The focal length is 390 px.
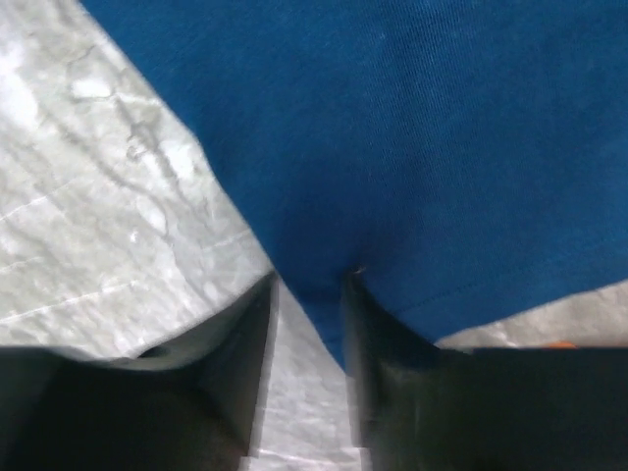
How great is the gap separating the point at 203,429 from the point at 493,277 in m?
0.122

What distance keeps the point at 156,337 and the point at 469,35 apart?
0.164 metres

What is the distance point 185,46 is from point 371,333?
0.086m

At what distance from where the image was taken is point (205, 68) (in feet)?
0.338

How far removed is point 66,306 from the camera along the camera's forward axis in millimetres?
158

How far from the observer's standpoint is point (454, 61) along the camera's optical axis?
10.3 cm

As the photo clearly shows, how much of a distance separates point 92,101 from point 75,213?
4.3 cm

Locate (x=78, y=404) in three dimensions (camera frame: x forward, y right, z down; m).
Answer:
(0.036, -0.023, 0.016)

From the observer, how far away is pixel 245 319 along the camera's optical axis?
0.097 metres

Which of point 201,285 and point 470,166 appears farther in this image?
point 201,285

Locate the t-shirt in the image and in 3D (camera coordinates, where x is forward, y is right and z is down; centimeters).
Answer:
(412, 129), at (11.5, 2.7, -3.1)

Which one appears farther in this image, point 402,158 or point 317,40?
point 402,158

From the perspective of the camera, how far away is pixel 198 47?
100 mm

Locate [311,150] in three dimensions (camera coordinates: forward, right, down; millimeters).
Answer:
(118, -3, -25)

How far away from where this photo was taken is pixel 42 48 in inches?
3.97

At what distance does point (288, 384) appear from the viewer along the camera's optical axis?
194mm

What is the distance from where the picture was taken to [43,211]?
13.1cm

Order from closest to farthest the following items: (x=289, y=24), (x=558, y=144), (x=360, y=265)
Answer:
(x=289, y=24) → (x=558, y=144) → (x=360, y=265)
